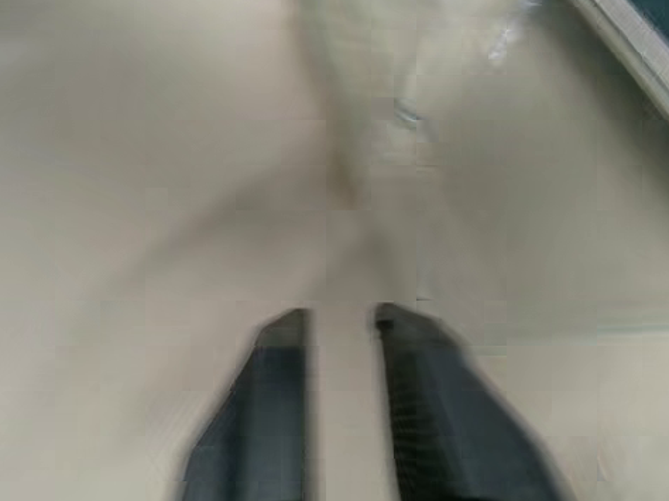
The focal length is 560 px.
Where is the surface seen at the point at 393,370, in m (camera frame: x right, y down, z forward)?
(0.009, 0.018, 0.081)

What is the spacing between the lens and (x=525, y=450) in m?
0.064

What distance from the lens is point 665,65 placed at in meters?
0.193

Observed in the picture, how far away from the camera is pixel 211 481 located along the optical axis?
60mm

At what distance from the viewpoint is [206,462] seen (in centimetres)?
6.2

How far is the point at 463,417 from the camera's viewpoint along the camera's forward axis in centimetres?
6.6

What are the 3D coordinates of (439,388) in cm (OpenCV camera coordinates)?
(1.3, 1.7, 6.9)

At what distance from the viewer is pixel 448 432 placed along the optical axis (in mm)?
63

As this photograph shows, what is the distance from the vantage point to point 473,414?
0.217 feet

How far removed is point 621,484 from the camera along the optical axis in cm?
13.9

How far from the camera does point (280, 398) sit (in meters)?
0.068
